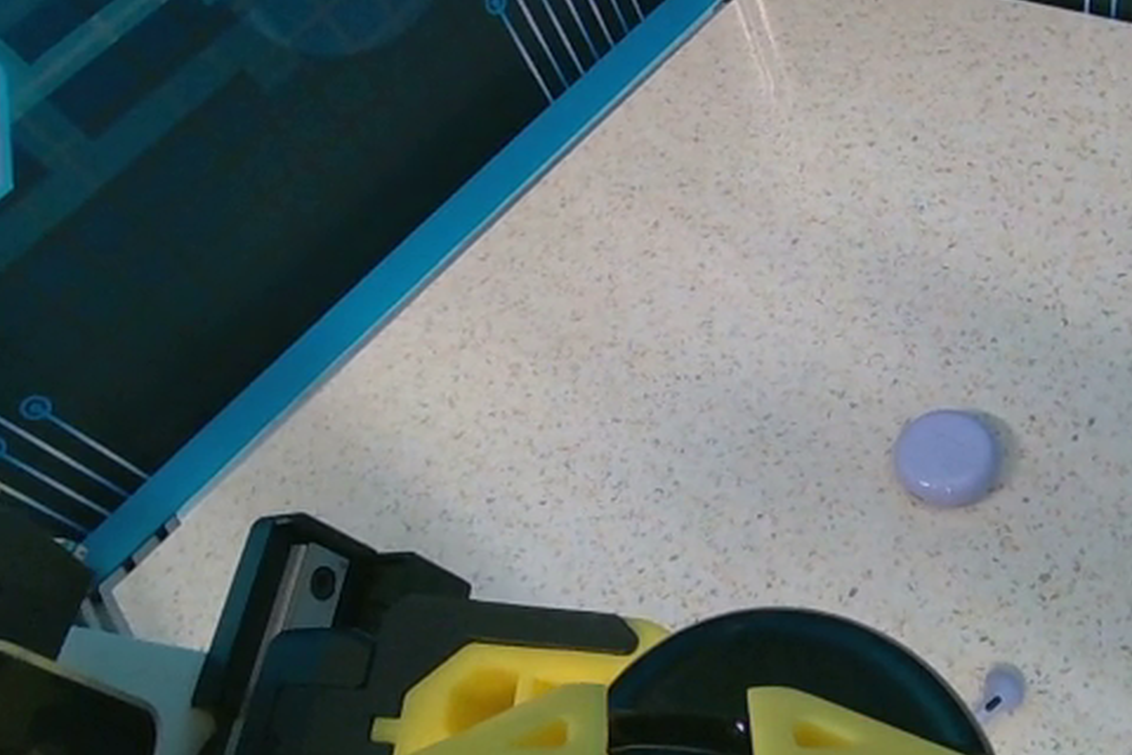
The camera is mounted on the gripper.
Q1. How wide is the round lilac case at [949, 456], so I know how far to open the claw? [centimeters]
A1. 5.0 cm

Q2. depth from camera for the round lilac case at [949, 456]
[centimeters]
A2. 43.9 cm

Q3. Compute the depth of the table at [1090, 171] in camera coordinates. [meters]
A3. 0.529 m

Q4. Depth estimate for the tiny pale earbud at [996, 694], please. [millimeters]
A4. 381 mm

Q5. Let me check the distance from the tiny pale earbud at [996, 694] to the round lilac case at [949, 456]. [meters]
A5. 0.111 m

